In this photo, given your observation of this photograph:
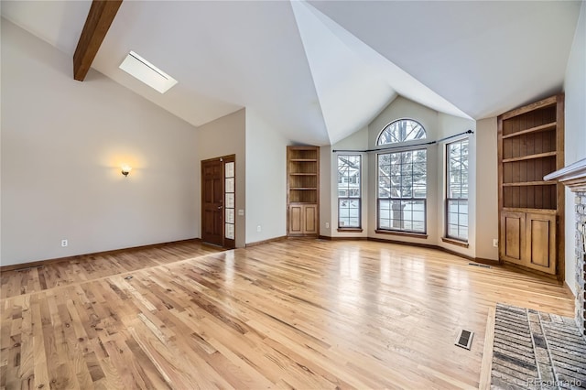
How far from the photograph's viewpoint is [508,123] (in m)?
3.87

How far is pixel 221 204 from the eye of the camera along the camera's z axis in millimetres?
5793

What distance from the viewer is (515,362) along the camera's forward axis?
1759 millimetres

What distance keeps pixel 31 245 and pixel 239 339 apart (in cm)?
460

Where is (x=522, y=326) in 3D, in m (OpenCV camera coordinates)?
(2.04, 1.17, 2.22)

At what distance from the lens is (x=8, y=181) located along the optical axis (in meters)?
4.05

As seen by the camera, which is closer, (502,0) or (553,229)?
(502,0)

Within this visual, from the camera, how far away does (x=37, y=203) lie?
14.1 ft

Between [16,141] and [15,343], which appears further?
[16,141]

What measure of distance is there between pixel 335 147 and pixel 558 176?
436cm

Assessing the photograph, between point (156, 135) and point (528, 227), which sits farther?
point (156, 135)

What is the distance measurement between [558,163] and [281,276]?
3875 mm

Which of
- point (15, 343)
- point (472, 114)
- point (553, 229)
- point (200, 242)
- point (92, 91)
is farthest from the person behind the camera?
point (200, 242)

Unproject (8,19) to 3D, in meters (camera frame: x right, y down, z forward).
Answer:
(-4.70, -2.90, 4.12)

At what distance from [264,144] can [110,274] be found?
365 centimetres

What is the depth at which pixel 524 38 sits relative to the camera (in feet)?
8.29

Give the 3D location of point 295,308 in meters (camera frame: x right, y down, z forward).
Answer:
(0.02, 1.17, 2.58)

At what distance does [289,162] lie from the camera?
20.5 ft

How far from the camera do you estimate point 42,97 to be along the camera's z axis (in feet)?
14.4

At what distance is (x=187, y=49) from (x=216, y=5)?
1113 mm

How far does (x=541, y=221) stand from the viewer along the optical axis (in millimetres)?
3375

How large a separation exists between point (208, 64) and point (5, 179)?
3.78m

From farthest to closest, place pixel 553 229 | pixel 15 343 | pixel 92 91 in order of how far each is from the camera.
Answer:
1. pixel 92 91
2. pixel 553 229
3. pixel 15 343
